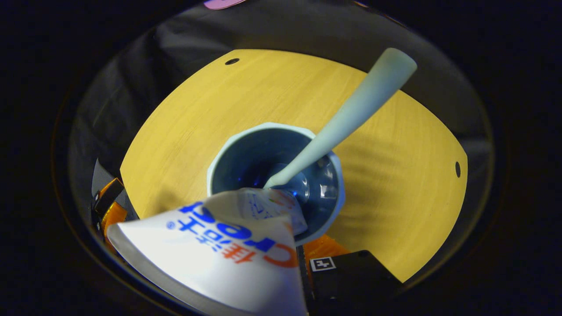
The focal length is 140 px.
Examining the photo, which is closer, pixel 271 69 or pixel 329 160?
pixel 329 160

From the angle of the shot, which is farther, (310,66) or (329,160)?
(310,66)

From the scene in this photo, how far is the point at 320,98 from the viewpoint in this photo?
0.860ft

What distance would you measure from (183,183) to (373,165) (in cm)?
36.3

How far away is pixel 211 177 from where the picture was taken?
0.075 metres

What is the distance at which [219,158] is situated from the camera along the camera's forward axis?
0.079 metres

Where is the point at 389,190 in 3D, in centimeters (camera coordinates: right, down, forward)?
(19.5, 5.9, 19.3)

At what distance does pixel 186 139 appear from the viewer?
26.4 centimetres

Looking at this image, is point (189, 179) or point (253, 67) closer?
point (189, 179)

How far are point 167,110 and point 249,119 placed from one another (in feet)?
1.081

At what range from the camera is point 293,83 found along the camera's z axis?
11.09 inches

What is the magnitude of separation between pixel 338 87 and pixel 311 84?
0.066 metres

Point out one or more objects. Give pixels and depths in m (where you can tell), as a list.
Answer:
- cup [272,128]: 0.079 m
- toothpaste tube [210,259]
- toothbrush handle [351,109]: 0.044 m

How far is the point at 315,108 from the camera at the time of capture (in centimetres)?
25.4

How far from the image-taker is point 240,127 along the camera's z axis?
0.257 meters

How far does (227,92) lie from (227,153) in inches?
11.83

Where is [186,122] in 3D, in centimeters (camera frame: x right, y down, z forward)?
(-23.4, -11.0, 28.0)

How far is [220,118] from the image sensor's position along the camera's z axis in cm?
26.9
